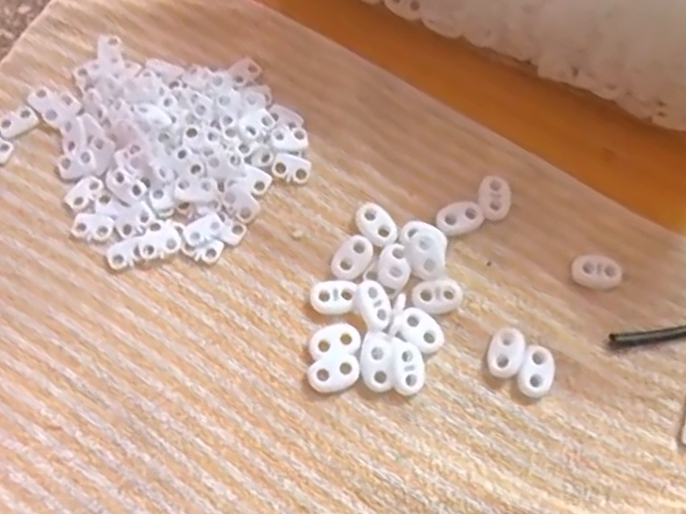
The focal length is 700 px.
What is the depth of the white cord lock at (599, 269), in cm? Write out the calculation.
Edge pixels: (570, 271), (622, 272)
Physical size ≈ 2.4 cm
Size in pixels = √((622 - 570)² + (272 - 271)²) = 52 px
Distance from the camera = focal length × physical size / size in pixels = 700 × 2.4 / 52 = 32.3 cm
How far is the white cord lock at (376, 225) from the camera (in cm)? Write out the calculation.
Edge pixels: (357, 208), (394, 241)
Physical size ≈ 2.3 cm
Size in pixels = √((394 - 357)² + (241 - 208)²) = 50 px
Distance from the camera = focal length × physical size / size in pixels = 700 × 2.3 / 50 = 32.2 cm
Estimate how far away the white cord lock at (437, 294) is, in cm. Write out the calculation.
Edge pixels: (411, 296), (463, 296)
Physical size ≈ 2.3 cm
Size in pixels = 463 - 411 = 52 px
Distance from the camera = focal length × physical size / size in pixels = 700 × 2.3 / 52 = 31.0 cm
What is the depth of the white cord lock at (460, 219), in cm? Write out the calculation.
Edge pixels: (435, 218), (484, 218)
Physical size ≈ 2.3 cm
Size in pixels = 484 - 435 = 49 px
Distance from the camera = focal length × physical size / size in pixels = 700 × 2.3 / 49 = 32.9 cm
